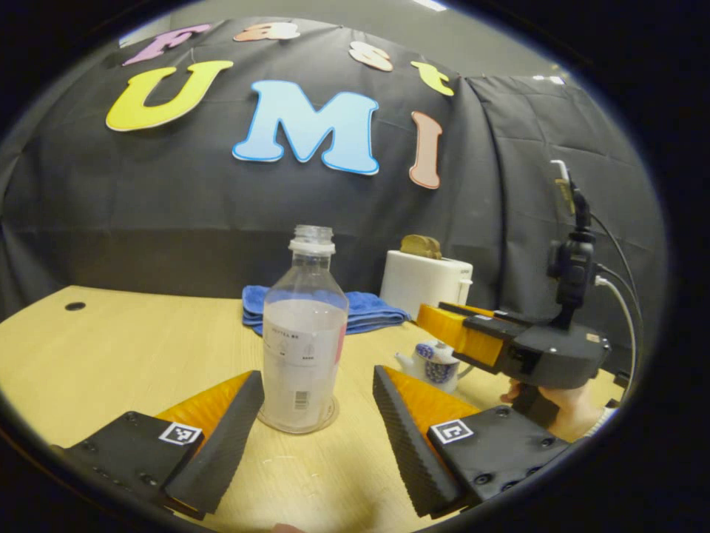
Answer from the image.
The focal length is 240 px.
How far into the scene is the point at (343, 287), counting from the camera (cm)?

62 centimeters.

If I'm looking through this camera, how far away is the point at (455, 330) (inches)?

Around 8 inches.

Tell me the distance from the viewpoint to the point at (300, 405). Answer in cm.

16 centimeters.

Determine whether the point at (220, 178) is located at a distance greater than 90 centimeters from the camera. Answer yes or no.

no

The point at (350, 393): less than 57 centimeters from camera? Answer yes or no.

yes

